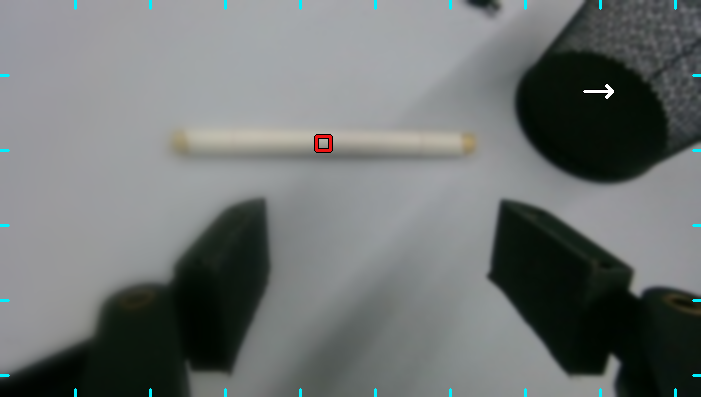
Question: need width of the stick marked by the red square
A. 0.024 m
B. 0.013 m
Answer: B.

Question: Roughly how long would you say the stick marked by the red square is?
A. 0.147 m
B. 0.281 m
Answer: A.

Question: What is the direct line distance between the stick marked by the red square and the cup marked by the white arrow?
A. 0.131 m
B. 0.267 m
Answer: A.

